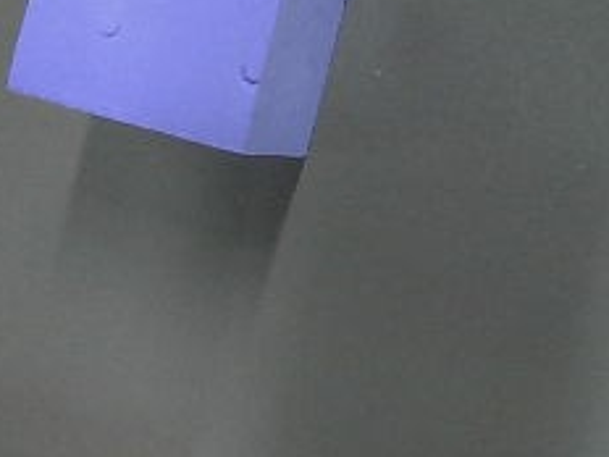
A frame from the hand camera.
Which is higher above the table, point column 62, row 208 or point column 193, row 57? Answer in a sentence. It's point column 193, row 57.
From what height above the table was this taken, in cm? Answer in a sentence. The camera is at 33.7 cm.
